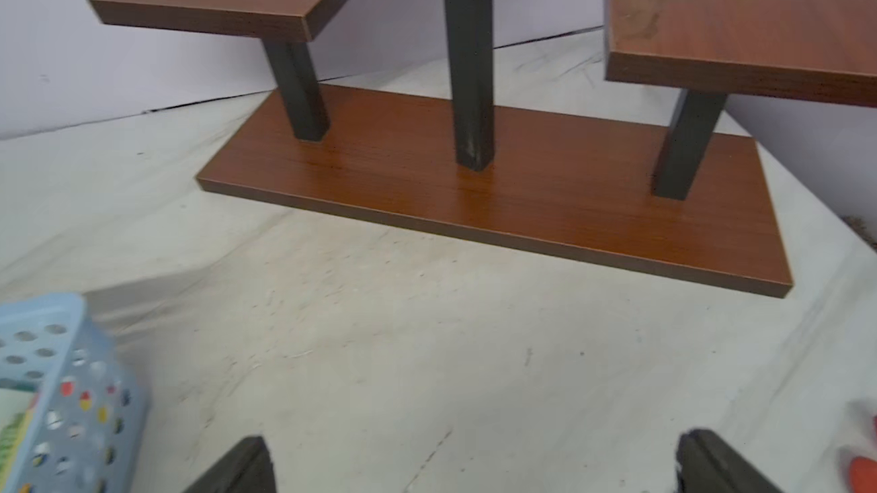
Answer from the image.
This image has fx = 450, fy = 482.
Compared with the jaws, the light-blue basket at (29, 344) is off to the left.
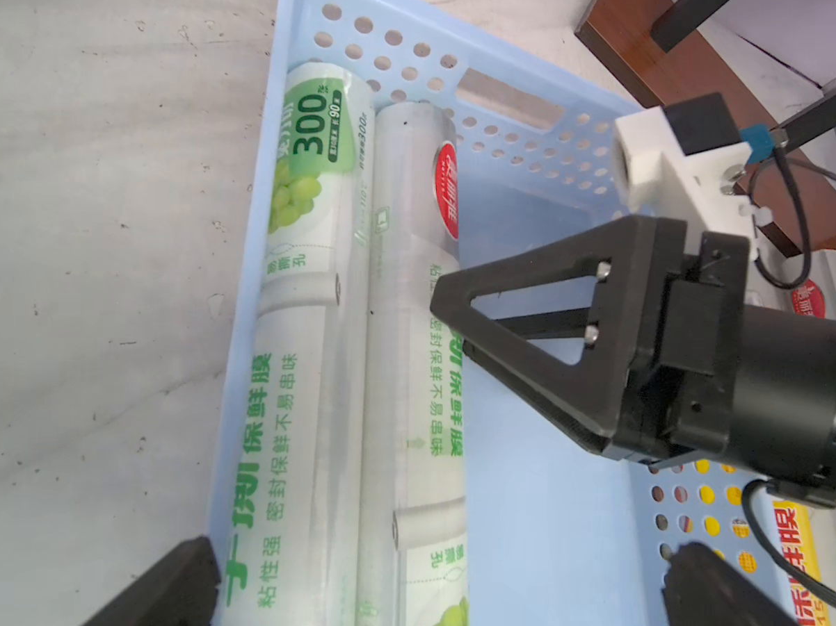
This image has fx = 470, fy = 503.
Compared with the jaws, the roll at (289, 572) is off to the left.
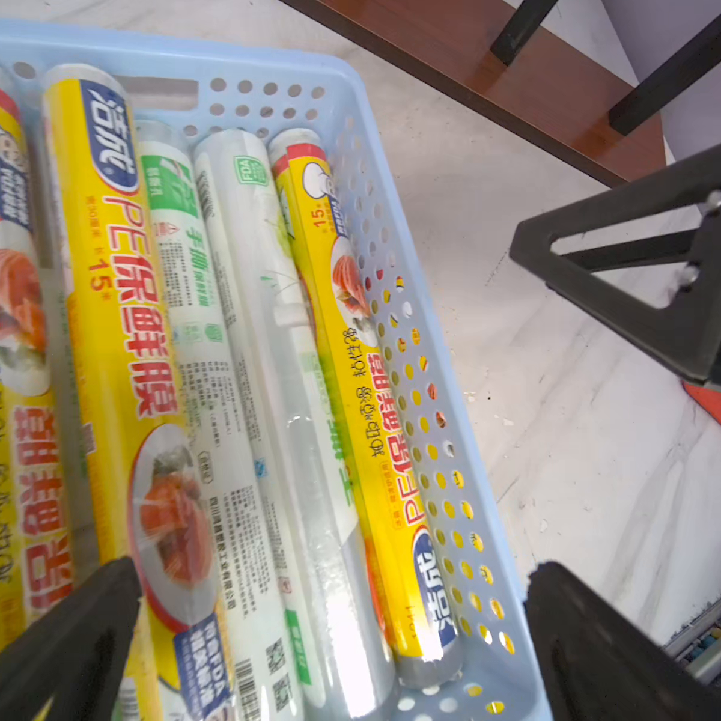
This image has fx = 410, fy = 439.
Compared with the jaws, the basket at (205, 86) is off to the left.
